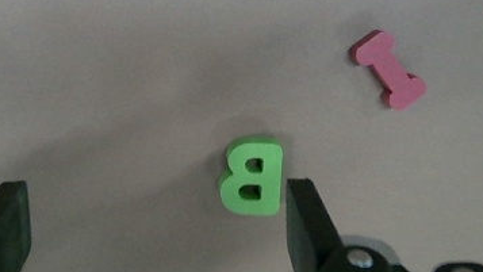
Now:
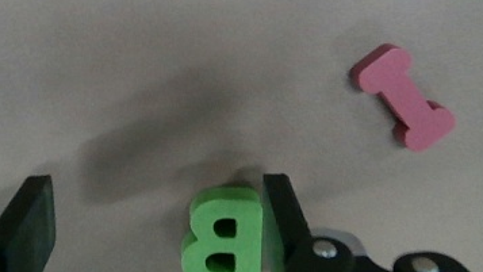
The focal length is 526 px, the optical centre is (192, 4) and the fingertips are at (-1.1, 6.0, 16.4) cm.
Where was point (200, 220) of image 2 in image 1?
[235, 158]
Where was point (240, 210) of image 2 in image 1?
[265, 151]
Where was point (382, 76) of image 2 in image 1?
[372, 53]
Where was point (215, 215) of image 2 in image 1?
[247, 155]
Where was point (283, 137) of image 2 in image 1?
[296, 98]
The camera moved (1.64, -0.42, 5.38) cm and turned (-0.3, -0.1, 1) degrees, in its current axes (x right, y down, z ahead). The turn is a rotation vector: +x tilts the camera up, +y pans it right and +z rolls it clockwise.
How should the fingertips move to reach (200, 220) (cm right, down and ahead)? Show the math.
In image 1: (235, 158)
Lens distortion: small
With the camera's turn undone = (235, 158) rotated by (0.3, 0.1, -1) degrees = (239, 154)
Parallax in y = 154 − 220 = -66 px
Pixels from centre = 154 − 4 = 150 px
Depth = (focal length × move down − pixels from centre × move ahead) / parallax = (526 × (-0.42) − 150 × 5.38) / (-66) = (-220.92 − 807) / (-66) = -1027.92 / (-66) = 15.6 cm
Right of the camera = (x − centre x) × depth / focal length = (200 − 192) × 15.6 / 526 = 0.2 cm
Down from the camera = (y − centre y) × depth / focal length = (220 − 4) × 15.6 / 526 = 6.4 cm
Offset = (right, down, depth) − fingertips = (0.2, 6.4, 15.6) − (-1.1, 6.0, 16.4) = (1.3, 0.4, -0.8) cm
Between the fingers? yes
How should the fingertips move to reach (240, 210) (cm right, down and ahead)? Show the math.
In image 1: (265, 151)
Lens distortion: small
With the camera's turn undone = (265, 151) rotated by (0.3, 0.1, -1) degrees = (268, 147)
Parallax in y = 147 − 210 = -63 px
Pixels from centre = 147 − 4 = 143 px
Depth = (focal length × move down − pixels from centre × move ahead) / parallax = (526 × (-0.42) − 143 × 5.38) / (-63) = (-220.92 − 769.34) / (-63) = -990.26 / (-63) = 15.7 cm
Right of the camera = (x − centre x) × depth / focal length = (240 − 192) × 15.7 / 526 = 1.4 cm
Down from the camera = (y − centre y) × depth / focal length = (210 − 4) × 15.7 / 526 = 6.1 cm
Offset = (right, down, depth) − fingertips = (1.4, 6.1, 15.7) − (-1.1, 6.0, 16.4) = (2.5, 0.1, -0.7) cm
Between the fingers? maybe
